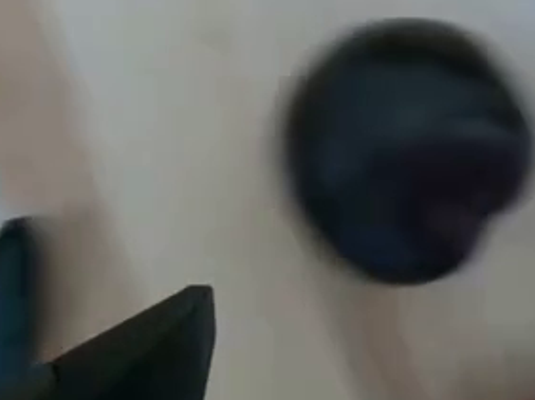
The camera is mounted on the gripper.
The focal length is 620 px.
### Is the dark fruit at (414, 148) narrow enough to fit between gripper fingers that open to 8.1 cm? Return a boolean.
true

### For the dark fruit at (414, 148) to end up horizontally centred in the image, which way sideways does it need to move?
left

